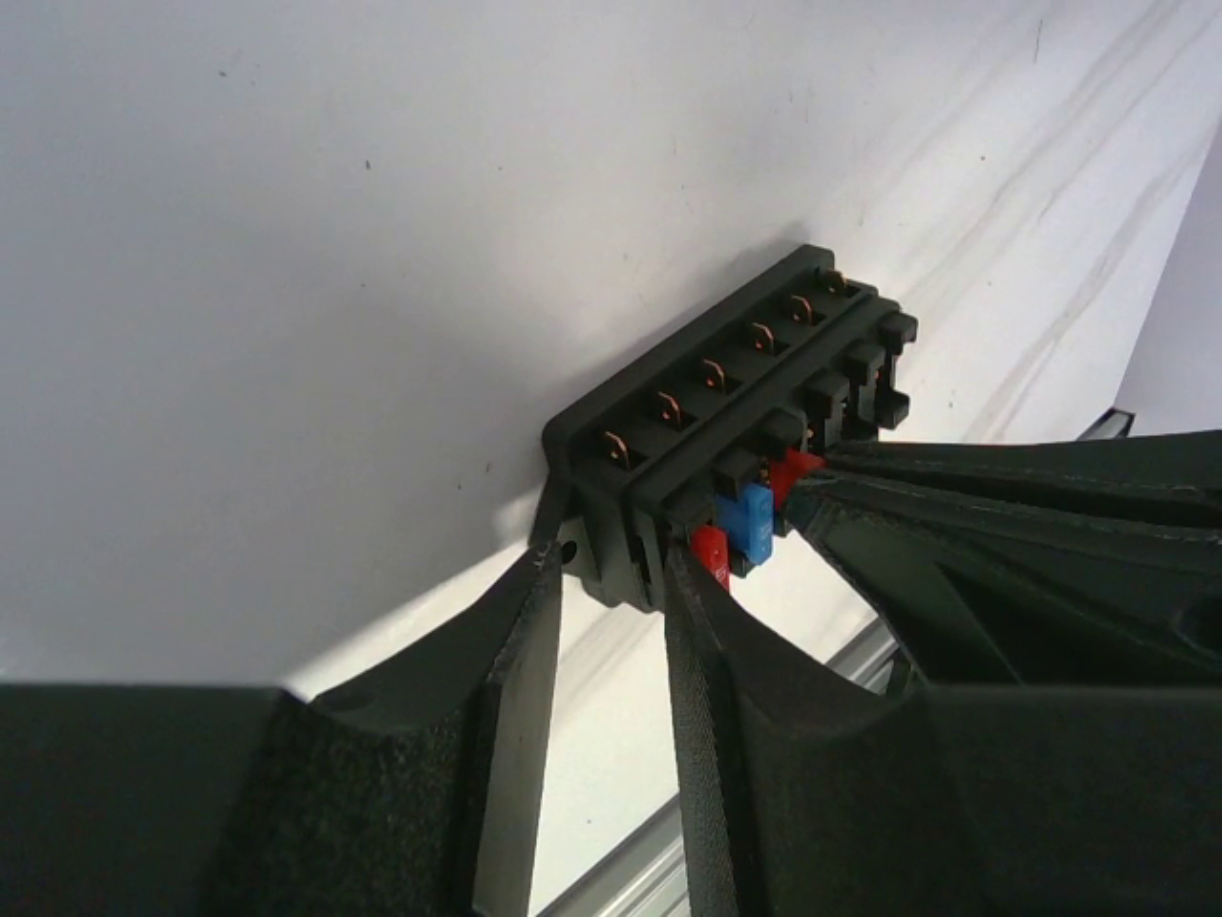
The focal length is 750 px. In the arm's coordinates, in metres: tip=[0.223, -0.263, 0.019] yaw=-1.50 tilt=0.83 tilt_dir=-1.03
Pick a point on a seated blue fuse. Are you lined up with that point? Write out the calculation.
Seated blue fuse: pixel (745, 516)
Going straight down, the gripper lands at: (582, 551)
Offset right in the image ≈ 0.018 m
Offset up in the image ≈ 0.012 m
Image right, in the arm's axes = (cos(yaw), sin(yaw)) = (cos(-1.50), sin(-1.50)) = (0.071, -0.997)
Image up, in the arm's axes = (-sin(yaw), cos(yaw)) = (0.997, 0.071)
Move = offset right × image right + offset up × image up = 0.018 × (0.071, -0.997) + 0.012 × (0.997, 0.071) = (0.013, -0.017) m
Goal = tip + move = (0.223, -0.263) + (0.013, -0.017) = (0.236, -0.280) m
Distance to move = √(0.013² + (-0.017)²) = 0.021 m
Lined up (within 0.02 m)? 0.021 ≥ 0.02, so no
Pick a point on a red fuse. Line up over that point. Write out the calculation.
Red fuse: pixel (711, 545)
Going straight down, the gripper lands at: (582, 551)
Offset right in the image ≈ 0.006 m
Offset up in the image ≈ 0.013 m
Image right, in the arm's axes = (cos(yaw), sin(yaw)) = (cos(-1.50), sin(-1.50)) = (0.071, -0.997)
Image up, in the arm's axes = (-sin(yaw), cos(yaw)) = (0.997, 0.071)
Move = offset right × image right + offset up × image up = 0.006 × (0.071, -0.997) + 0.013 × (0.997, 0.071) = (0.013, -0.005) m
Goal = tip + move = (0.223, -0.263) + (0.013, -0.005) = (0.236, -0.268) m
Distance to move = √(0.013² + (-0.005)²) = 0.014 m
Lined up already (within 0.02 m)? 0.014 < 0.02, so yes
